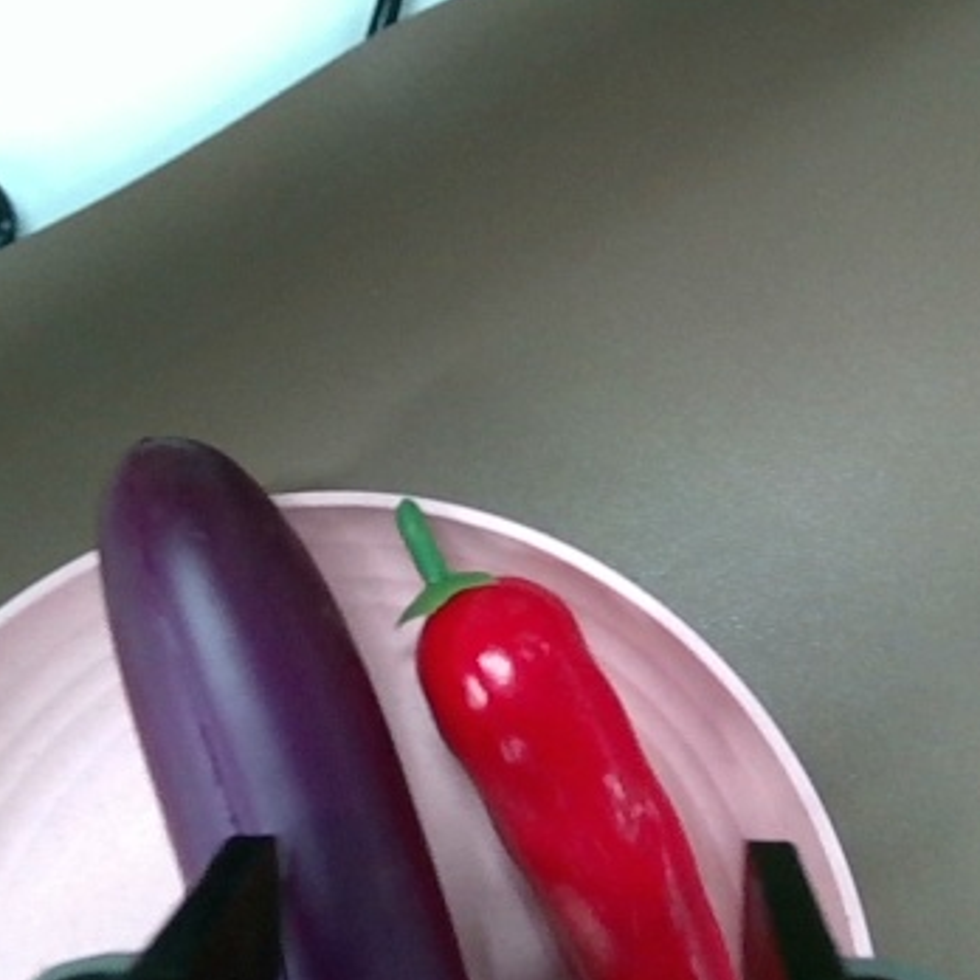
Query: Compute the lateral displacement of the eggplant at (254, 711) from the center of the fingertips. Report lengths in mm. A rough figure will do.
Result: left by 38
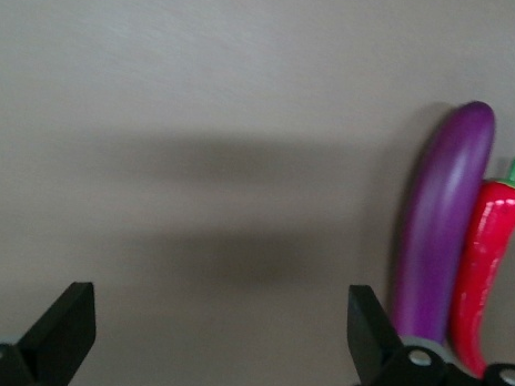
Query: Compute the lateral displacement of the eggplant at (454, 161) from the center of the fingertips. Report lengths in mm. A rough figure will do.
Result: right by 142
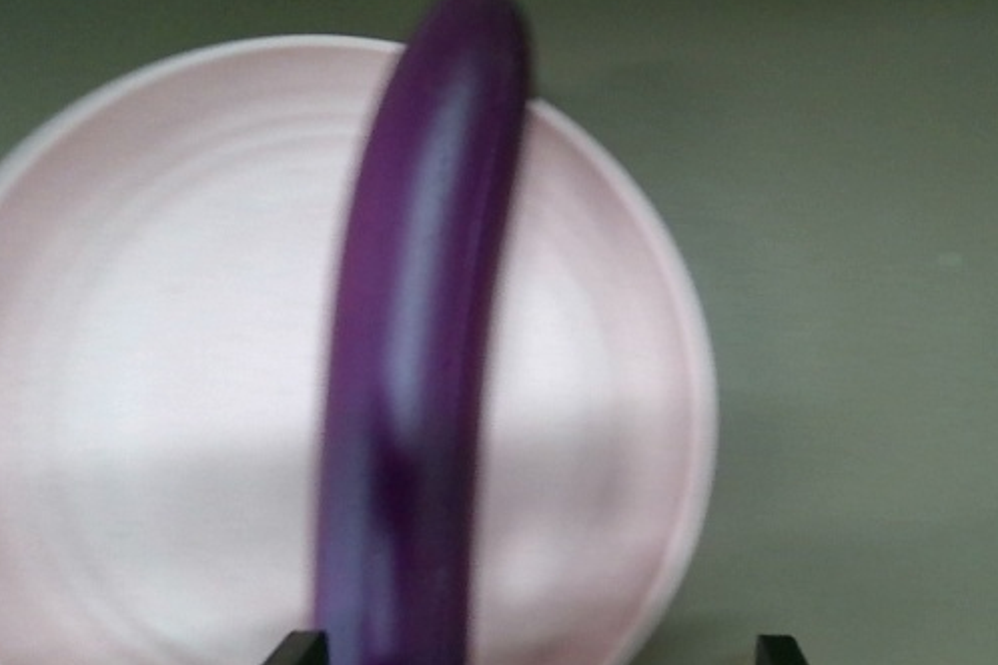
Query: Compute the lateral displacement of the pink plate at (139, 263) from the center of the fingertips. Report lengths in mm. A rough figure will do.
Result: left by 113
